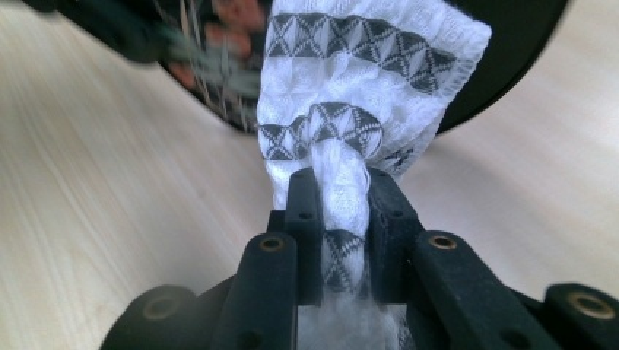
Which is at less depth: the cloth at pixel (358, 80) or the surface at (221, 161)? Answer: From the camera's viewpoint, the closer of the cloth at pixel (358, 80) and the surface at (221, 161) is the cloth at pixel (358, 80).
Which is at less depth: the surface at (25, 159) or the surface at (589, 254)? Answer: From the camera's viewpoint, the closer of the surface at (25, 159) and the surface at (589, 254) is the surface at (589, 254).
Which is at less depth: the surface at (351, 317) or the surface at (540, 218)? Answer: From the camera's viewpoint, the closer of the surface at (351, 317) and the surface at (540, 218) is the surface at (351, 317).
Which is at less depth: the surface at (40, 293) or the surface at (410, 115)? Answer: From the camera's viewpoint, the closer of the surface at (40, 293) and the surface at (410, 115) is the surface at (410, 115).
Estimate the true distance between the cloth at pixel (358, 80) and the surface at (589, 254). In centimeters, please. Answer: A straight line from the cloth at pixel (358, 80) to the surface at (589, 254) would be 16.1 cm long.
